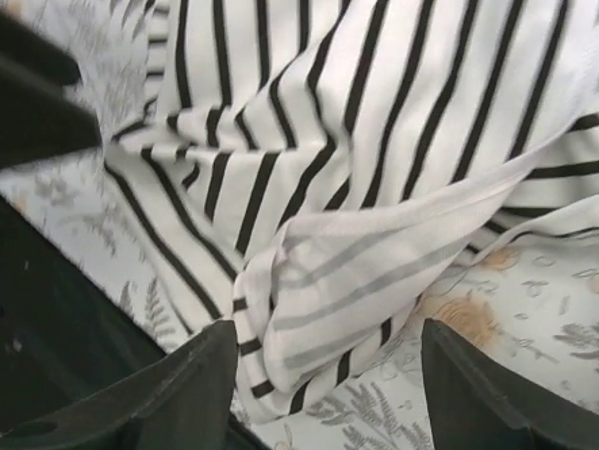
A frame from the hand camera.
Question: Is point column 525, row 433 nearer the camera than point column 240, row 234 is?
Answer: yes

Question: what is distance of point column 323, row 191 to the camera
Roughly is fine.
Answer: 221 millimeters

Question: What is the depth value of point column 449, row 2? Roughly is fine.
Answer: 221 millimeters

